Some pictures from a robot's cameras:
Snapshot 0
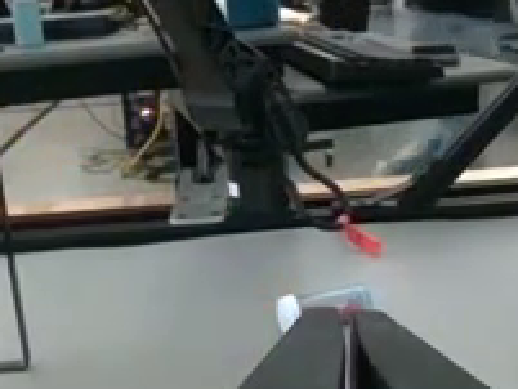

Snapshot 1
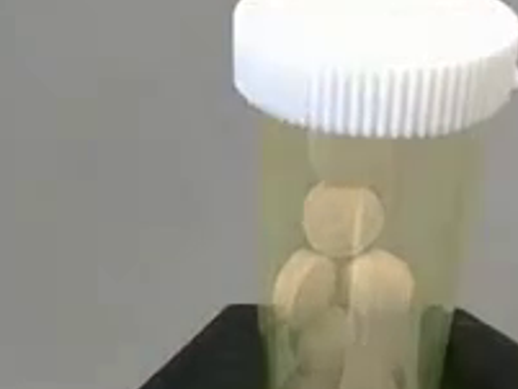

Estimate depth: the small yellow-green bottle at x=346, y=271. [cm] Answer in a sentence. The distance between the lens and the small yellow-green bottle at x=346, y=271 is 8.0 cm.
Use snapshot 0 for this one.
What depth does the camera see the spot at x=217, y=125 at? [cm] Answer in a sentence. The distance between the camera and the spot at x=217, y=125 comes out to 74.7 cm.
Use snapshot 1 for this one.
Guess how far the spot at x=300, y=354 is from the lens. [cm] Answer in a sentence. The estimated depth of the spot at x=300, y=354 from the camera is 8.7 cm.
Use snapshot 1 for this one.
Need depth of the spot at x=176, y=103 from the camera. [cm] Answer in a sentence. The camera sees the spot at x=176, y=103 at a depth of 16.5 cm.
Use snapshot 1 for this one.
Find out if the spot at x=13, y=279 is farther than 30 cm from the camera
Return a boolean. false
